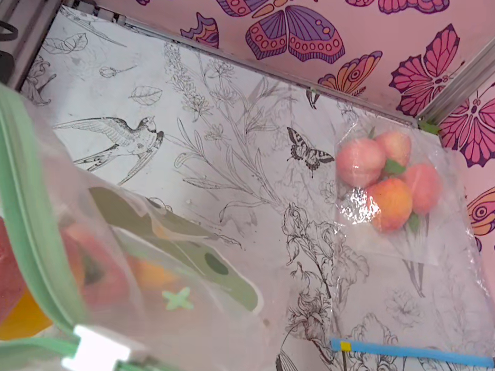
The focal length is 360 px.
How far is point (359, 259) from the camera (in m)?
0.509
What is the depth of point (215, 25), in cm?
63.6
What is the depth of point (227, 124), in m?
0.533
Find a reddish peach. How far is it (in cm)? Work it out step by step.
Pixel: (388, 195)
Endpoints: (371, 206), (411, 201)
Size in the image = √((411 - 371)² + (206 - 201)²) = 40 px
Physical size ≈ 5.6 cm
Depth = focal length × physical size / size in the image = 360 × 5.6 / 40 = 50.4 cm
